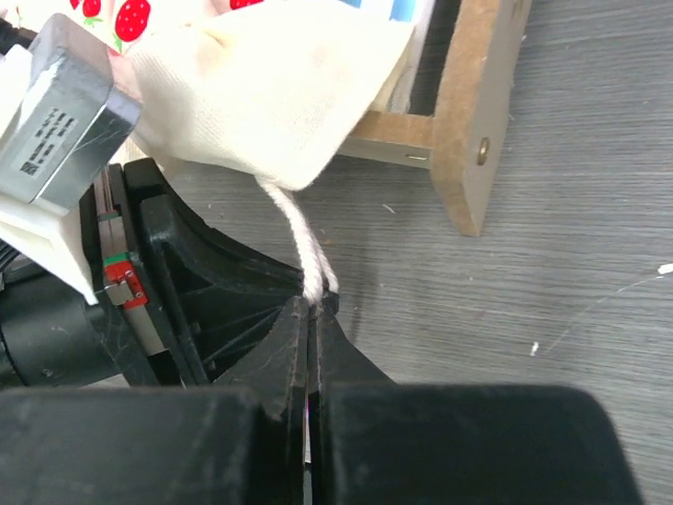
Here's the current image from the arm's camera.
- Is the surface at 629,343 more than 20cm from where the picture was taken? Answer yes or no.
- Yes
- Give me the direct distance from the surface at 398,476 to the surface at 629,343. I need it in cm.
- 27cm
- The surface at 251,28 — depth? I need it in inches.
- 7in
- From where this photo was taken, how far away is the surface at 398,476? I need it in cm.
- 3cm
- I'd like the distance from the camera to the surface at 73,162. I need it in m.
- 0.12m
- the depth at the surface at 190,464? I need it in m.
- 0.03m
